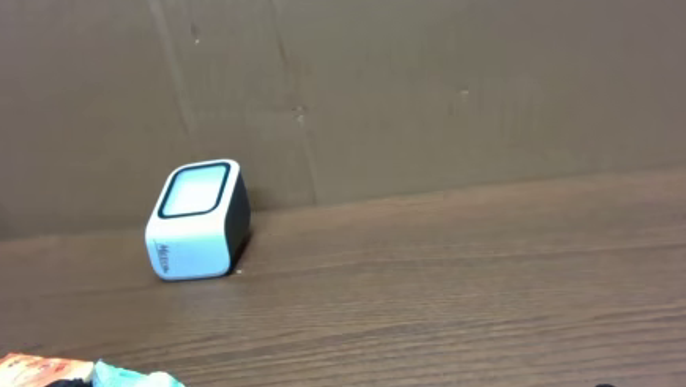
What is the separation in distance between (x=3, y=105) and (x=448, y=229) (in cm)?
60.0

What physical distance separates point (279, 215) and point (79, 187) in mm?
300

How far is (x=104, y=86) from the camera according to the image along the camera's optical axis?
64.1 cm

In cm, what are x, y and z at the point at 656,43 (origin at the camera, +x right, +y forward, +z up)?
(31.6, 52.2, 15.0)

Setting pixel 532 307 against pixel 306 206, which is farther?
pixel 306 206

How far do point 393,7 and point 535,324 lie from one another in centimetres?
35.2

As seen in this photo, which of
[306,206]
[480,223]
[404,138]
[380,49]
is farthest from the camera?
[306,206]

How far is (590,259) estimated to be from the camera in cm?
43.4

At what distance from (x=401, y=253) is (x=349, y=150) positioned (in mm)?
170

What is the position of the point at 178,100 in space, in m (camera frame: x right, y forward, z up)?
(-0.202, 0.632, 0.114)

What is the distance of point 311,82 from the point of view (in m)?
0.596

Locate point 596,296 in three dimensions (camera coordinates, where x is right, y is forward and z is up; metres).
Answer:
(0.194, 0.389, -0.079)

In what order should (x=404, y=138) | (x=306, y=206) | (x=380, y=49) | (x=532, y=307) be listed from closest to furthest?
(x=532, y=307) → (x=380, y=49) → (x=404, y=138) → (x=306, y=206)

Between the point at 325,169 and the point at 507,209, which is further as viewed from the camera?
the point at 325,169

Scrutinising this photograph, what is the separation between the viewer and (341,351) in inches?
15.12

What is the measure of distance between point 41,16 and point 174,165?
230mm

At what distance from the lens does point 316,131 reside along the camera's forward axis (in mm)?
620

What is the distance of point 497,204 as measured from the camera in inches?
22.04

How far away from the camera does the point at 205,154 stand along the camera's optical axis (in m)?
0.657

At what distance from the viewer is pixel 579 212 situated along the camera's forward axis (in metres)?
0.511

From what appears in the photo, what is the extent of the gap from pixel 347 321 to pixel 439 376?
0.330ft

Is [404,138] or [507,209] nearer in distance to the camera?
[507,209]

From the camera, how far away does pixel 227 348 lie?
0.415m
